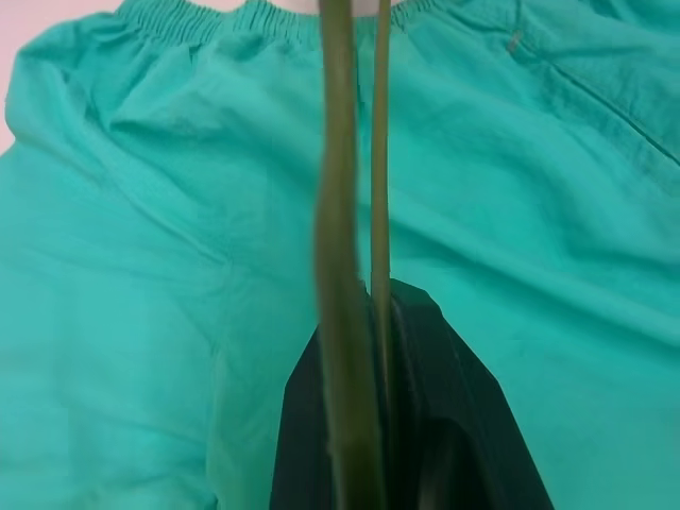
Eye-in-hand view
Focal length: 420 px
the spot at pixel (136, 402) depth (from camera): 16.4cm
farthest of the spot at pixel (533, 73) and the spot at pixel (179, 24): the spot at pixel (179, 24)
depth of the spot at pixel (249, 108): 18.2cm
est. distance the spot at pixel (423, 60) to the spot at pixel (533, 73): 5.0cm
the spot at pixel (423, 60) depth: 19.9cm
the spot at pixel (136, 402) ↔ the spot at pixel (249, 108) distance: 13.0cm
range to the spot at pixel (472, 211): 17.4cm
